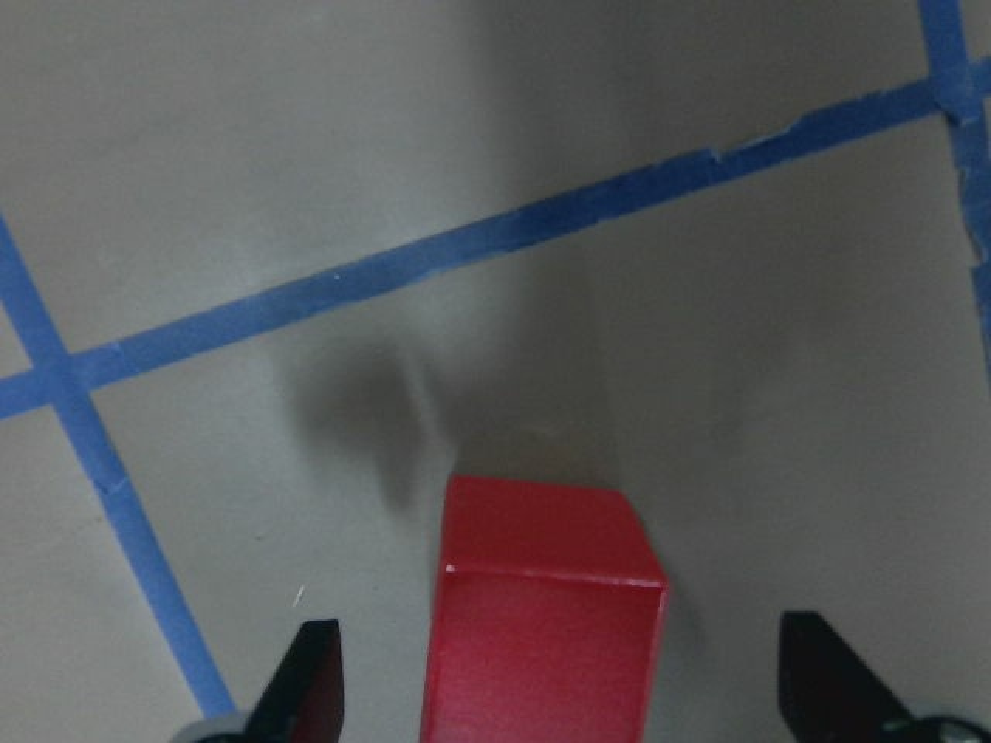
Operator: How far is the red block @ (552,584) from me, looking through this camera, in inches?
Robot: Estimated at 5.9 inches.
Operator: Could you tell me the side and height adjustment to line the gripper up with the red block @ (552,584), in inches?
Robot: Just 0.1 inches to the left and 0.6 inches up.
